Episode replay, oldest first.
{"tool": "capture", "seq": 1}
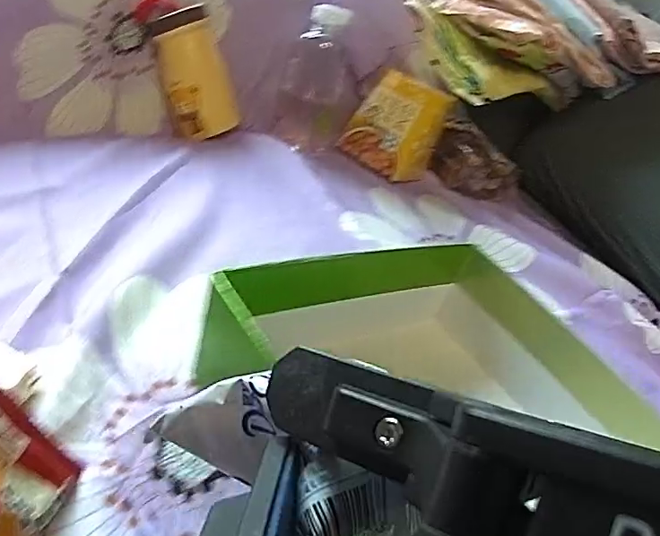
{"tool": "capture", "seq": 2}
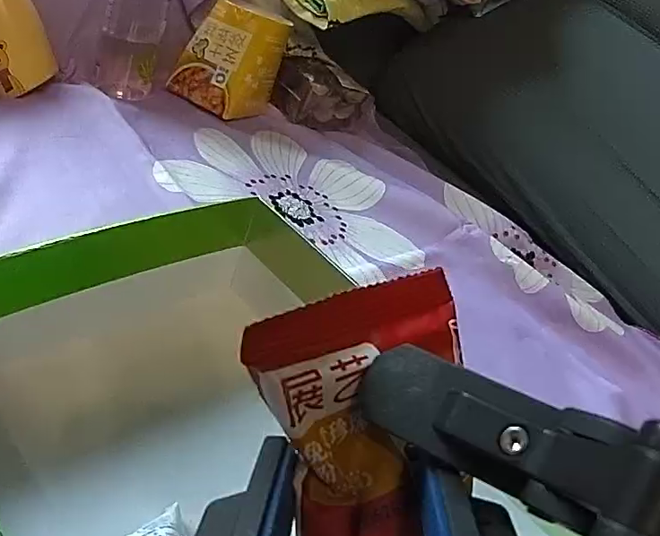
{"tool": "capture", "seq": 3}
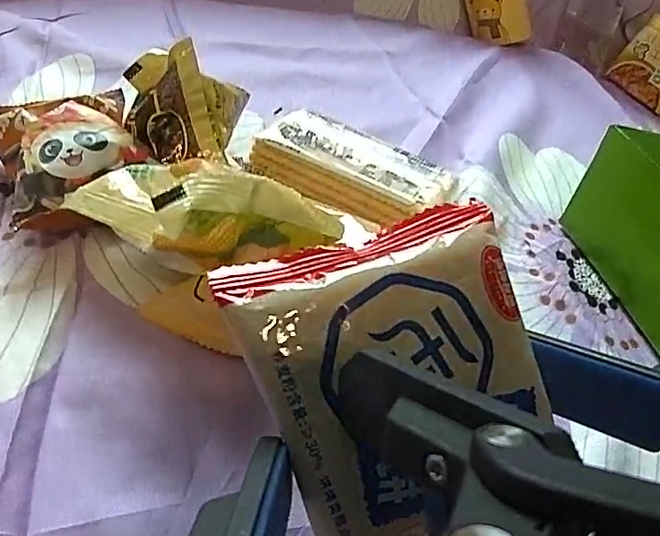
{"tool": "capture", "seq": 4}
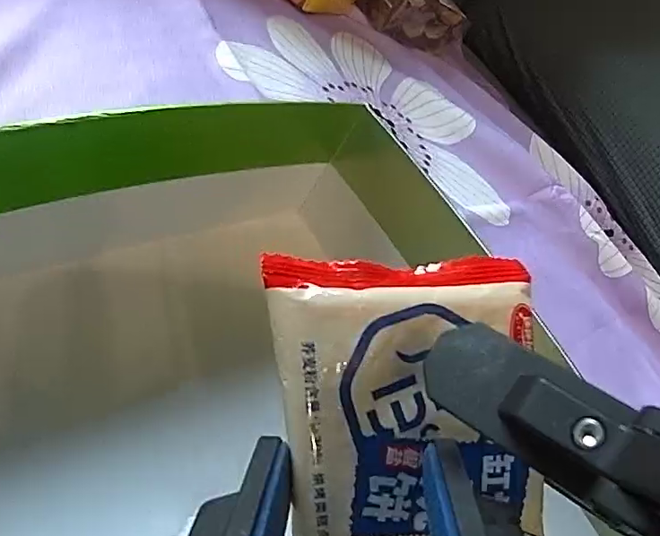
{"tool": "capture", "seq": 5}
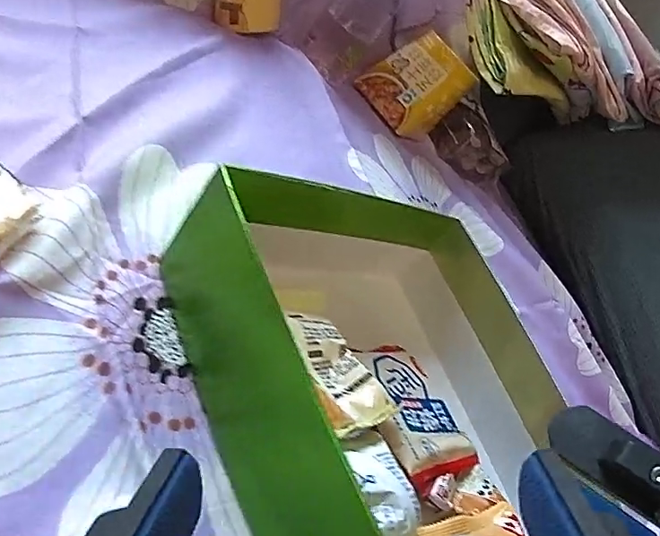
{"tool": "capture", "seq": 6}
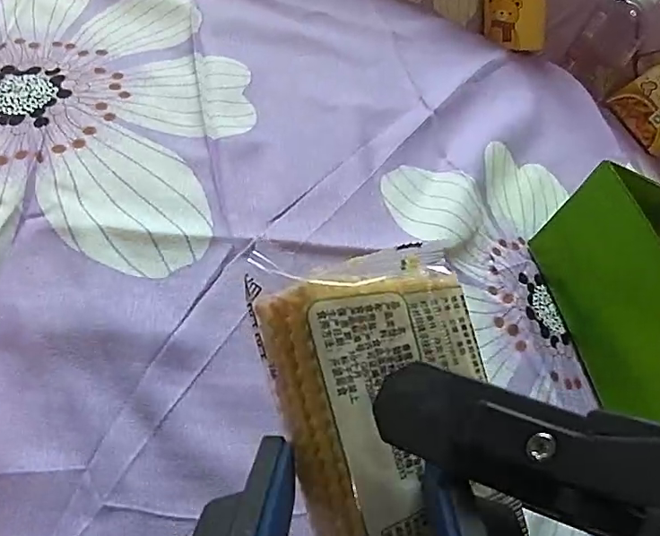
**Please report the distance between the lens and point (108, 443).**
Roughly 5.8 inches.

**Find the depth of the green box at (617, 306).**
Roughly 9.5 inches.

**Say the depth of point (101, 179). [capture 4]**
Roughly 6.7 inches.

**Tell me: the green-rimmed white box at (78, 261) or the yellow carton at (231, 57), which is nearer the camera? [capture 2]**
The green-rimmed white box.

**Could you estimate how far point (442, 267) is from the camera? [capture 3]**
Roughly 4.7 inches.

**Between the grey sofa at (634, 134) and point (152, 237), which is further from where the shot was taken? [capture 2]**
The grey sofa at (634, 134).

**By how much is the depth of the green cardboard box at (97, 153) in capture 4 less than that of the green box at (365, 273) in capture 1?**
6.4 inches.

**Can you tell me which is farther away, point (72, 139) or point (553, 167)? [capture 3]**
Point (553, 167).

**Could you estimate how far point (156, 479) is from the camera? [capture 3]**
Roughly 6.1 inches.

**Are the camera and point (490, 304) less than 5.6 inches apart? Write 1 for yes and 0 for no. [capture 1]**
0

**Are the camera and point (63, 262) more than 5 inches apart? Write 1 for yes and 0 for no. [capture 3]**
1

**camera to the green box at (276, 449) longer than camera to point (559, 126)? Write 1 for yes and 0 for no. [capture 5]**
0

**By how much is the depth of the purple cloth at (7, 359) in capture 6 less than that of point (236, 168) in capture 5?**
4.0 inches.

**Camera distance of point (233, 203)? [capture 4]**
Roughly 9.1 inches.

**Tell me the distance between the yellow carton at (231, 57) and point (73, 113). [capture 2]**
Roughly 6.6 inches.

